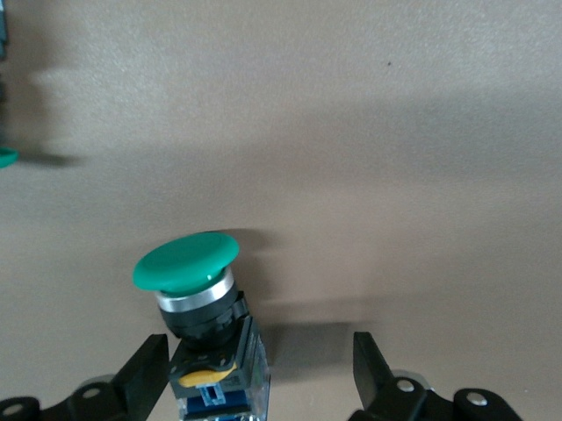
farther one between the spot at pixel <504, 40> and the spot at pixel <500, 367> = spot at pixel <500, 367>
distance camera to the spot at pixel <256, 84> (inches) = 4.9
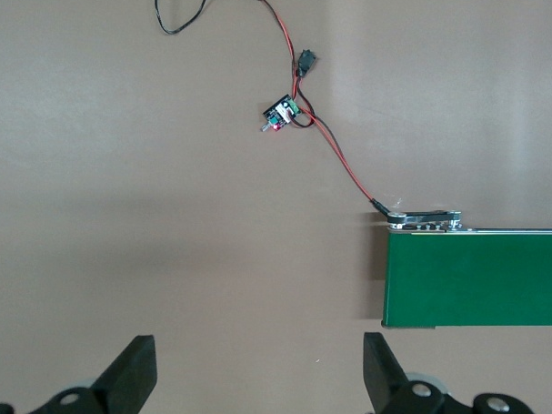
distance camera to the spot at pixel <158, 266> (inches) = 23.4
